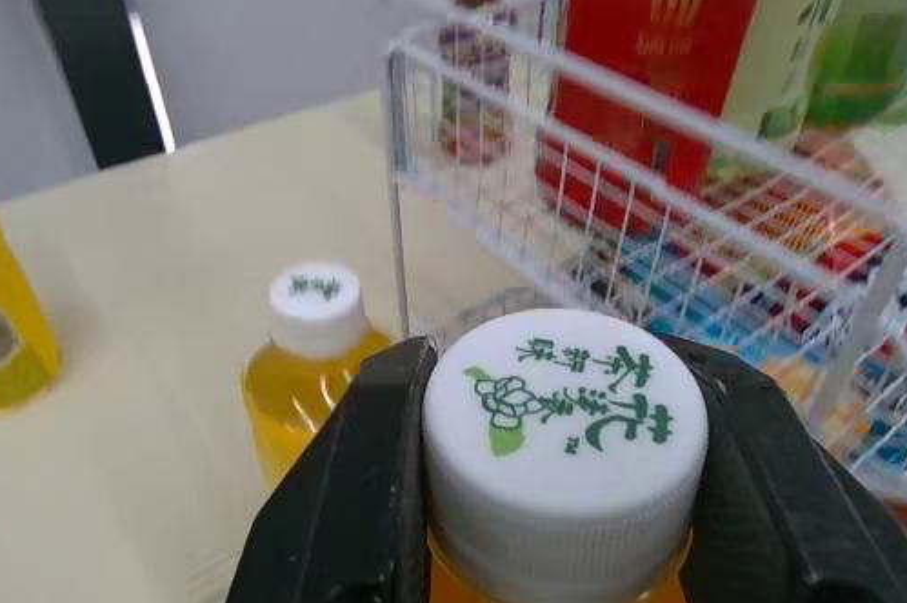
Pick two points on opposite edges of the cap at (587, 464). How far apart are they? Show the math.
Real size ≈ 2.8 cm
Edges: (428, 464), (702, 464)
Apparent size = 702 - 428 = 274 px
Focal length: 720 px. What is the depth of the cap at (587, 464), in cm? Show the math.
Distance = focal length · real size / apparent size = 720 · 2.8 / 274 = 7.4 cm
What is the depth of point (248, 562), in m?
0.06
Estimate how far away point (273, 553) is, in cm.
6.1
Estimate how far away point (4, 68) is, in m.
0.64
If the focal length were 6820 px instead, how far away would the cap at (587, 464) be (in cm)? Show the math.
Distance = focal length · real size / apparent size = 6820 · 2.8 / 274 = 69.7 cm
